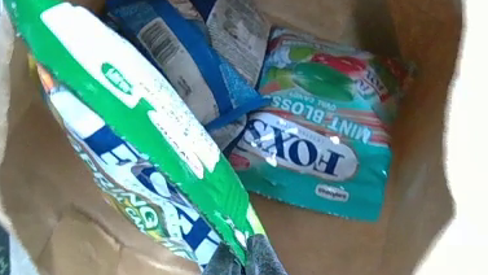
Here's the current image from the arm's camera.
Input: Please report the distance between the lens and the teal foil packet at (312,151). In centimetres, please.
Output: about 37.9 cm
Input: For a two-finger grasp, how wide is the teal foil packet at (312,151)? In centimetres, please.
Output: about 10.2 cm
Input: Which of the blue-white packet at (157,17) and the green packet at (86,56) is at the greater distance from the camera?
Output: the blue-white packet
